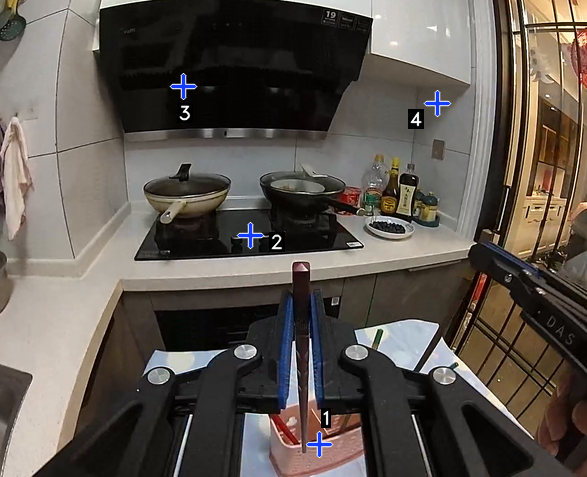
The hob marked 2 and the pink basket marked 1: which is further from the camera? The hob
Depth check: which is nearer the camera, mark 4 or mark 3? Mark 3
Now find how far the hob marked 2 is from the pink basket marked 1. 79.1 centimeters
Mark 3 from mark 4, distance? 117.0 centimeters
